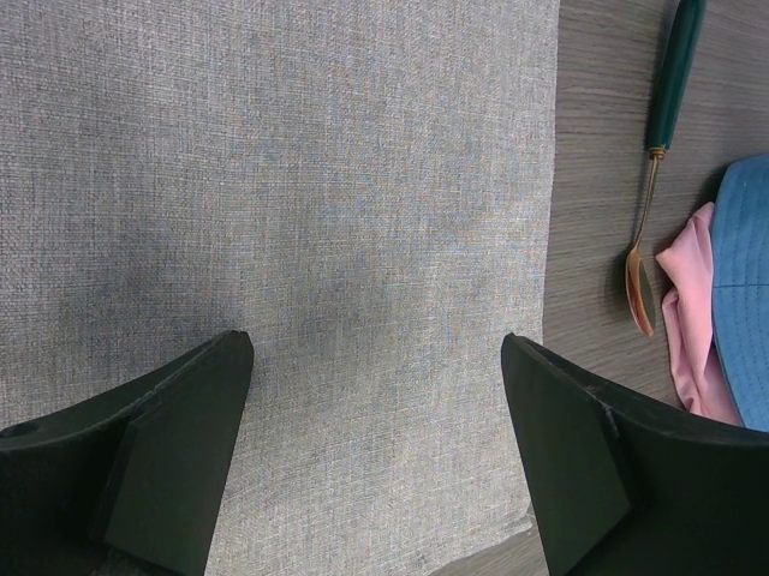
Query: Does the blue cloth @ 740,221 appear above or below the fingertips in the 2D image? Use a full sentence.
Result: The blue cloth @ 740,221 appears above the fingertips in the 2D image.
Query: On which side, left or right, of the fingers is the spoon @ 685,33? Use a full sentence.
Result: To bring the tool in line with the spoon @ 685,33, nudge it right.
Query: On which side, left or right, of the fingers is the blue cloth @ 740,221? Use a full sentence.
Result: To bring the tool in line with the blue cloth @ 740,221, nudge it right.
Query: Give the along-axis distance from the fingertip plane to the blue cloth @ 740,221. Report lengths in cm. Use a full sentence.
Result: Measured along the approach axis, the fingertips are short of the blue cloth @ 740,221 by 12cm.
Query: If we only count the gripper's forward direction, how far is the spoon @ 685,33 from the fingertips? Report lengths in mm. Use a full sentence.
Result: The along-axis distance from the fingertips to the spoon @ 685,33 works out to 181mm.
